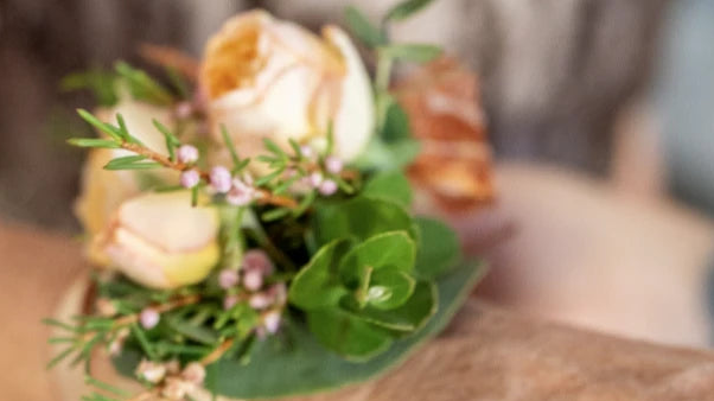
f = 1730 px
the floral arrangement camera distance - 347 millimeters
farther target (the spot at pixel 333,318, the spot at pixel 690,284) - the spot at pixel 690,284
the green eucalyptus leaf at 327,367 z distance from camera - 346 millimeters
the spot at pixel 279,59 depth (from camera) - 336 millimeters
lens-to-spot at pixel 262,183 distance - 332 millimeters
